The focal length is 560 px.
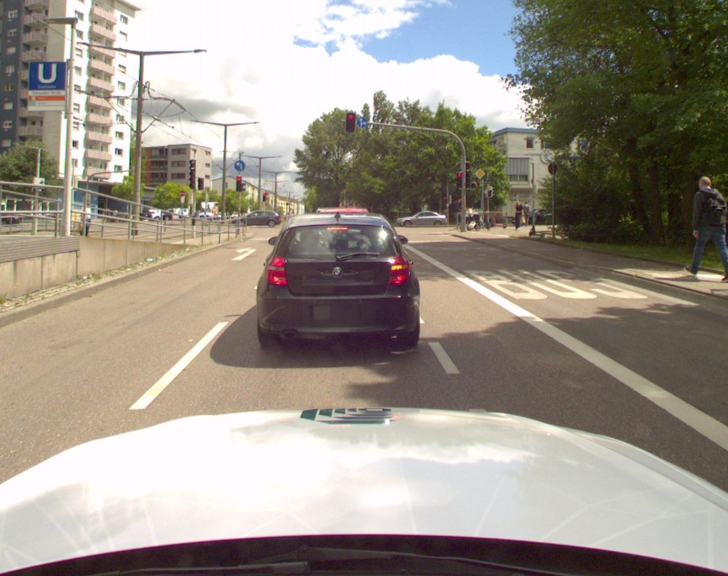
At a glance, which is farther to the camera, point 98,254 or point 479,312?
point 98,254

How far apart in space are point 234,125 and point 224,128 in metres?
1.04

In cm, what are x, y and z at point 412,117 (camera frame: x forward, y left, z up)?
(6756, -599, 2107)

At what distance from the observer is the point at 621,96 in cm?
1469

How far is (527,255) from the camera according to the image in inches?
649

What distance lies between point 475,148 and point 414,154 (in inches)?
258

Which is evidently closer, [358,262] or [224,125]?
[358,262]

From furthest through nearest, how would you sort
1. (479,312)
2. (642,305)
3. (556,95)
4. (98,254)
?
1. (556,95)
2. (98,254)
3. (642,305)
4. (479,312)

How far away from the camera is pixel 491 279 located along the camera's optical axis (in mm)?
11209

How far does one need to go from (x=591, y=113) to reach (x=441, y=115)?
146ft

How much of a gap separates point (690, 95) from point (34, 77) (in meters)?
14.1

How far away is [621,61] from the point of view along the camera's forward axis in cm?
1627

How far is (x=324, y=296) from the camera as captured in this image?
213 inches

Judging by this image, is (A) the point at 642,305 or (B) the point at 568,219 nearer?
(A) the point at 642,305

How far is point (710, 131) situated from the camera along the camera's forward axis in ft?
49.3

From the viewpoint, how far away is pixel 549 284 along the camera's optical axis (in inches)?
418

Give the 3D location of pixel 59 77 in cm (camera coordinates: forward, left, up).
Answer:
(953, 562, 380)

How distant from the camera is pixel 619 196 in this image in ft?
66.8

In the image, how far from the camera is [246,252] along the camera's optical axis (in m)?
18.0

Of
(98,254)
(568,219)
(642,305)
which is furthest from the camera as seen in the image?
(568,219)

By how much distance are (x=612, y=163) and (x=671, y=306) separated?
15670mm

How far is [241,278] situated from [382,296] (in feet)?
22.0

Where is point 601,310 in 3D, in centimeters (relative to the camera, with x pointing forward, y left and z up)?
(803, -327, -27)
